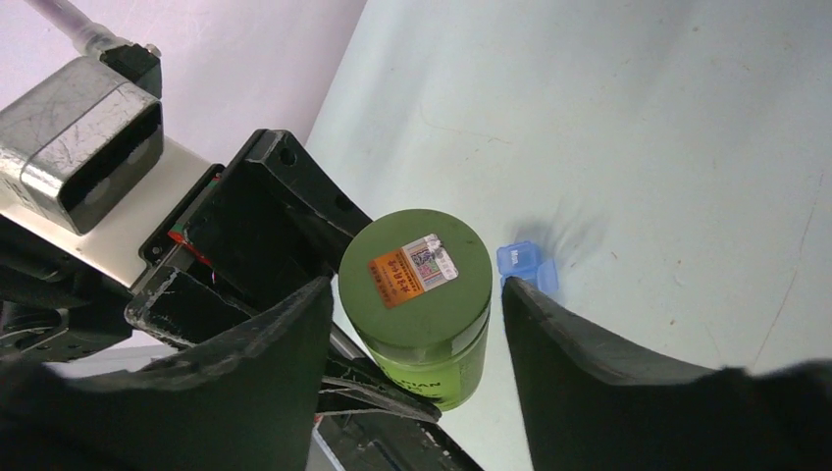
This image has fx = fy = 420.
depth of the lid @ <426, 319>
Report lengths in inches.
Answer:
4.9 inches
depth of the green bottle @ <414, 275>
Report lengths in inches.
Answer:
5.2 inches
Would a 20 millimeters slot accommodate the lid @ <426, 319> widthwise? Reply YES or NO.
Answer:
NO
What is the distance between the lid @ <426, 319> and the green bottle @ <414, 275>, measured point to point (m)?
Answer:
0.015 meters
